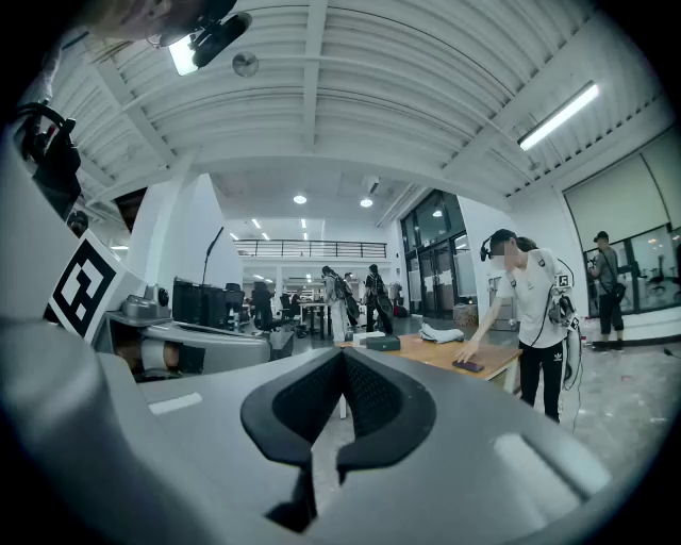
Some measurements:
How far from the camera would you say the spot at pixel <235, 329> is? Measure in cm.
114.7 cm.
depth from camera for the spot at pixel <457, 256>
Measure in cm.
Somewhere near 399.0 cm.
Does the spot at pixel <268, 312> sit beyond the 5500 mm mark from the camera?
No
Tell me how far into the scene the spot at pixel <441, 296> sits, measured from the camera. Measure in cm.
Maybe 457.5 cm.
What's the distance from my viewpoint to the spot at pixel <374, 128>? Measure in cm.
I'd say 136.0 cm.
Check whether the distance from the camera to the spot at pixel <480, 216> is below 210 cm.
No
